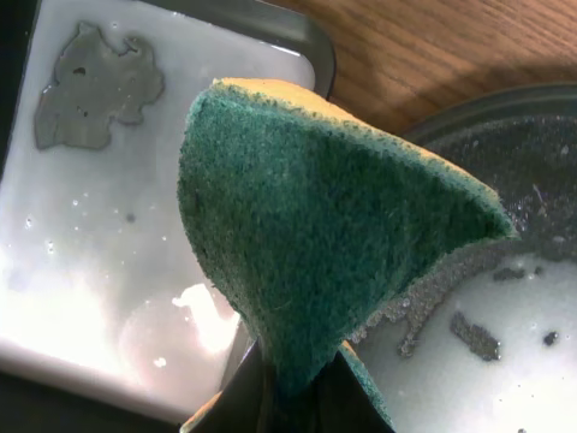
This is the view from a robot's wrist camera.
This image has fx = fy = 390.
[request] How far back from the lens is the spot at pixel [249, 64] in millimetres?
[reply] 229
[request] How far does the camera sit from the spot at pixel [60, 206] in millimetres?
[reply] 243
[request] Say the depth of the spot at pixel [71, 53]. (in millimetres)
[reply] 230
